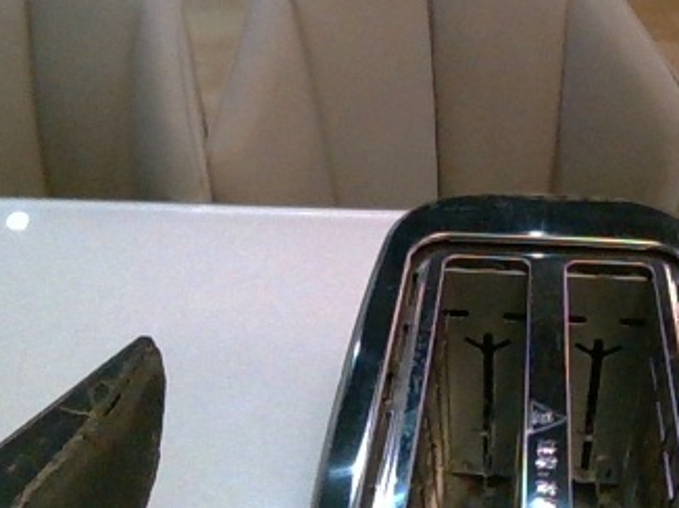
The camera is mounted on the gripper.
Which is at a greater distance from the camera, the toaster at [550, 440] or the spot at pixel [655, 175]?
spot at pixel [655, 175]
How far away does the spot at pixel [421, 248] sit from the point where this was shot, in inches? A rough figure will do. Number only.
15
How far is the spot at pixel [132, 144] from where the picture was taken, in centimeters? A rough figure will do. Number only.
87
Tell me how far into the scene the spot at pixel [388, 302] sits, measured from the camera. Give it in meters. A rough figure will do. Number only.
0.36
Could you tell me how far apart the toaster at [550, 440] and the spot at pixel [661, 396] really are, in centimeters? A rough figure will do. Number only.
7
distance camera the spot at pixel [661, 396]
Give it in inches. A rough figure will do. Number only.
13
